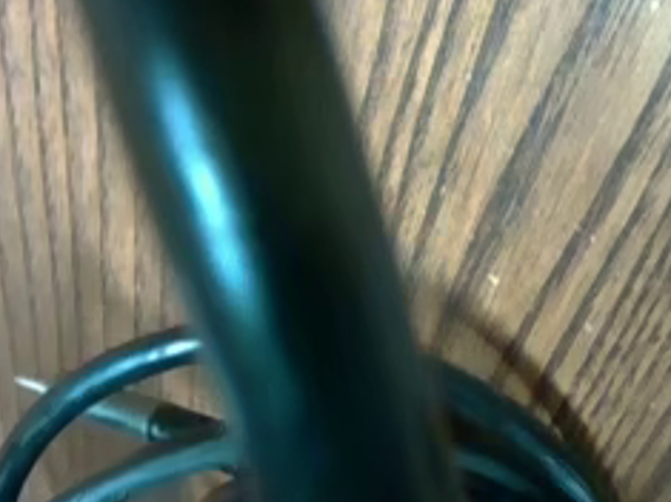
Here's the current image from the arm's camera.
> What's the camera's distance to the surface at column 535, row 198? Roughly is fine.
around 0.11 meters
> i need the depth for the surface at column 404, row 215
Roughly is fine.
around 0.12 meters
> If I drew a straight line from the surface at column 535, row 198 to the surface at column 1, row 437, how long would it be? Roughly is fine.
around 0.16 meters
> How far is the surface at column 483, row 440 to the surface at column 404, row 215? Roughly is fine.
around 0.03 meters
